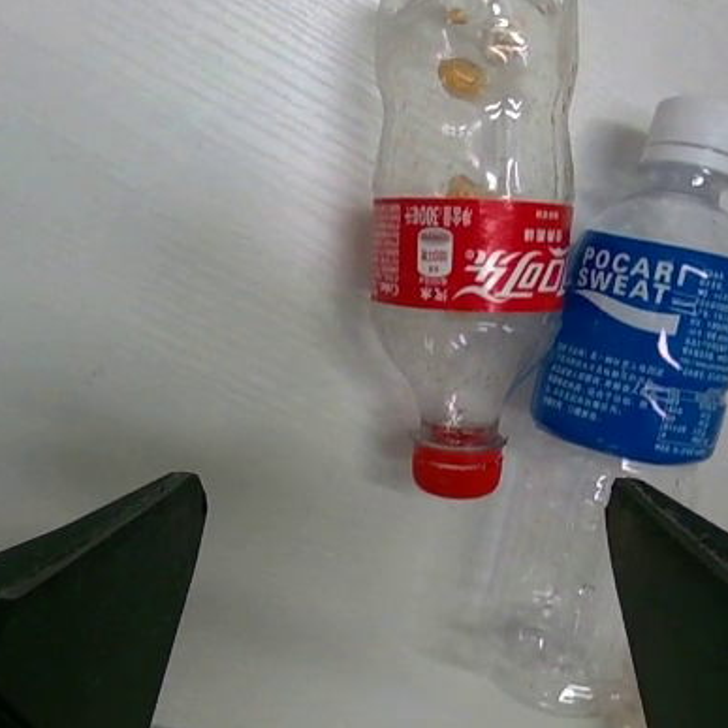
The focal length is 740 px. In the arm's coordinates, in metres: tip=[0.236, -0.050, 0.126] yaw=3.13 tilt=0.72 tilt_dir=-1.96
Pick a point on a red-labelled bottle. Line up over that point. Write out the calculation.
Red-labelled bottle: pixel (476, 34)
Where the gripper would land: (314, 386)
Offset right in the picture ≈ 0.044 m
Offset up in the picture ≈ 0.107 m
Picture right, in the arm's axes = (cos(yaw), sin(yaw)) = (cos(3.13), sin(3.13)) = (-1.000, 0.012)
Picture up, in the arm's axes = (-sin(yaw), cos(yaw)) = (-0.012, -1.000)
Move = offset right × picture right + offset up × picture up = 0.044 × (-1.000, 0.012) + 0.107 × (-0.012, -1.000) = (-0.045, -0.106) m
New position = tip + move = (0.236, -0.050) + (-0.045, -0.106) = (0.191, -0.156) m
Distance to move = √((-0.045)² + (-0.106)²) = 0.115 m
Lined up before the move (within 0.02 m)? 0.115 ≥ 0.02, so no
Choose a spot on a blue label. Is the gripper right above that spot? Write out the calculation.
Blue label: pixel (636, 379)
Where the gripper would land: (314, 386)
Offset right in the picture ≈ 0.089 m
Offset up in the picture ≈ 0.008 m
Picture right, in the arm's axes = (cos(yaw), sin(yaw)) = (cos(3.13), sin(3.13)) = (-1.000, 0.012)
Picture up, in the arm's axes = (-sin(yaw), cos(yaw)) = (-0.012, -1.000)
Move = offset right × picture right + offset up × picture up = 0.089 × (-1.000, 0.012) + 0.008 × (-0.012, -1.000) = (-0.089, -0.007) m
New position = tip + move = (0.236, -0.050) + (-0.089, -0.007) = (0.147, -0.057) m
Distance to move = √((-0.089)² + (-0.007)²) = 0.089 m
Lined up (within 0.02 m)? 0.089 ≥ 0.02, so no
